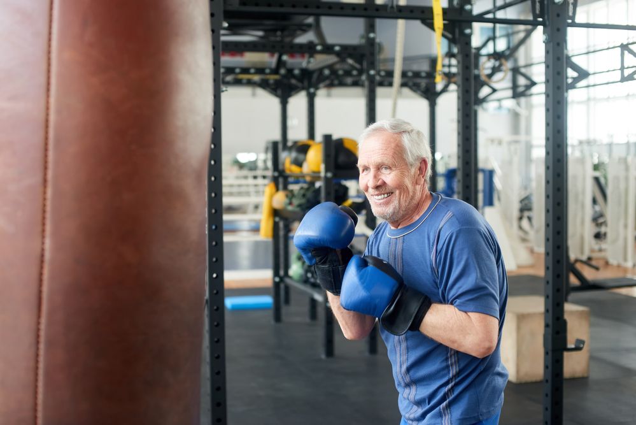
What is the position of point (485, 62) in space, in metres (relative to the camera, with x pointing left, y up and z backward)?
(-1.74, 1.55, -6.61)

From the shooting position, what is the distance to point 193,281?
81 cm

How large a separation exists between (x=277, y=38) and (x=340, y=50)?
3.41 feet

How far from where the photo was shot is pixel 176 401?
810 millimetres

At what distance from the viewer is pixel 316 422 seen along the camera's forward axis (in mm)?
3623

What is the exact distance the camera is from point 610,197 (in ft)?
31.2

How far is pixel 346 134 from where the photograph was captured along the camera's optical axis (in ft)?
64.0

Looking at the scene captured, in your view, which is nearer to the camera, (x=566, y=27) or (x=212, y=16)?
(x=212, y=16)

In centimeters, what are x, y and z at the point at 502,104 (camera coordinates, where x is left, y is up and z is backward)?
(-593, 347, -2044)

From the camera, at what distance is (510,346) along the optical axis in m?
4.34

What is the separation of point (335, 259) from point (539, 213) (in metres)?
9.44

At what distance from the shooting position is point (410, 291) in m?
1.62

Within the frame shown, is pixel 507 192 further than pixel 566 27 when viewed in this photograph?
Yes

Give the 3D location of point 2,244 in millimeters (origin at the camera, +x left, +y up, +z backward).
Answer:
(350, -36, -706)

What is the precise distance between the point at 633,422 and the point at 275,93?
4.73 m

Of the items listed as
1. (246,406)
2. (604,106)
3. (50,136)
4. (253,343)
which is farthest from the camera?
(604,106)

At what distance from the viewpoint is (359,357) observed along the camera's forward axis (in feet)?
16.2

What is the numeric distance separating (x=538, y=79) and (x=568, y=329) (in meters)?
18.3

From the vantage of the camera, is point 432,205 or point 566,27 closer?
point 432,205

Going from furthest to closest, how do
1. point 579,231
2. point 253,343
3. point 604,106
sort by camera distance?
point 604,106 → point 579,231 → point 253,343

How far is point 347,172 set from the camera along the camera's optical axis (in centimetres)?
475

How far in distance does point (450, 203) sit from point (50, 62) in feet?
3.91

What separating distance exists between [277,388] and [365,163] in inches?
111
